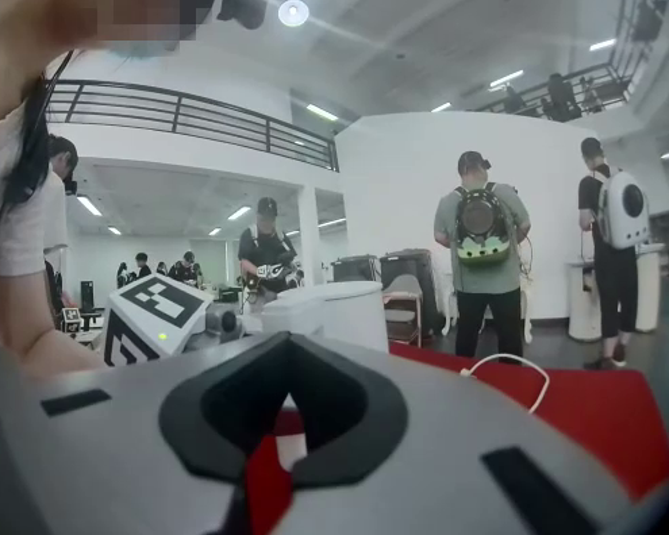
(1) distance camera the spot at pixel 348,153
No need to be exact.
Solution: Roughly 3.3 m from the viewpoint.
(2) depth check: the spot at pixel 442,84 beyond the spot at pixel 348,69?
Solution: Yes
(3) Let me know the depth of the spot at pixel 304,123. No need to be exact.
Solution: Depth: 3.4 m.
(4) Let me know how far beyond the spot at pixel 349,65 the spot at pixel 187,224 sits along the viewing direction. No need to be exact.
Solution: Around 0.8 m, I think.
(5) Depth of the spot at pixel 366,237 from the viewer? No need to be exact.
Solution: I'd estimate 3.3 m.
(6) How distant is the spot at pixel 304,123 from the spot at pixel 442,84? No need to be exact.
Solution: Somewhere around 3.7 m.
